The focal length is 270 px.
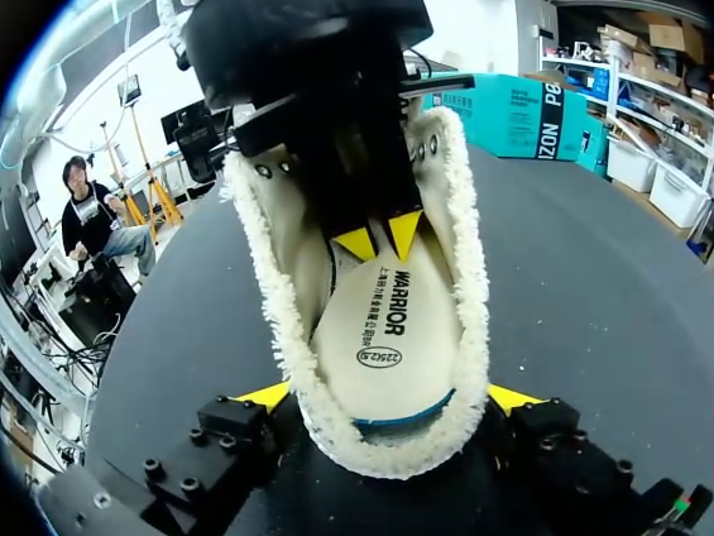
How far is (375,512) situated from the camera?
7.0cm

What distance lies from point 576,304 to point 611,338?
0.114 ft

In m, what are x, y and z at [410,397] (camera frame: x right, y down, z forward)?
(0.017, 0.042, 0.078)

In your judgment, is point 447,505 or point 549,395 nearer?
point 447,505

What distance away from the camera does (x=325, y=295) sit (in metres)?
0.14

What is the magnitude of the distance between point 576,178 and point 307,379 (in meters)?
0.46

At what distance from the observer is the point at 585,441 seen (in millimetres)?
39

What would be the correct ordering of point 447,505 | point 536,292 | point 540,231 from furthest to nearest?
point 540,231 > point 536,292 > point 447,505

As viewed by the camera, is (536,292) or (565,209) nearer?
(536,292)

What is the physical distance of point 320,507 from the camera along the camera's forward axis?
7.4cm

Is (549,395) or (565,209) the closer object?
(549,395)

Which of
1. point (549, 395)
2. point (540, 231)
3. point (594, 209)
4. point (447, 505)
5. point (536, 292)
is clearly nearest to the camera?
point (447, 505)

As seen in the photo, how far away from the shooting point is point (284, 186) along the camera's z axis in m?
0.12

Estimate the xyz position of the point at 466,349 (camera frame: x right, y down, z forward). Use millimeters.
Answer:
(34, 25, 75)

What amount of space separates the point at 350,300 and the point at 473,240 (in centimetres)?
6.6

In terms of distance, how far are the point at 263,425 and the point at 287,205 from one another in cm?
9.6

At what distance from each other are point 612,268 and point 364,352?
0.713 ft

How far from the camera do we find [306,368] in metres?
0.07

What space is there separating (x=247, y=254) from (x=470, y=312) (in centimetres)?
19.8

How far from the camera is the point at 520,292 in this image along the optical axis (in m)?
0.15

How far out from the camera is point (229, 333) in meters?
0.15

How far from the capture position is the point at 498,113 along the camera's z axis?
320 mm

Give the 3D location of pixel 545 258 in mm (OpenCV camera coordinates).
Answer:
(144, -9, 167)
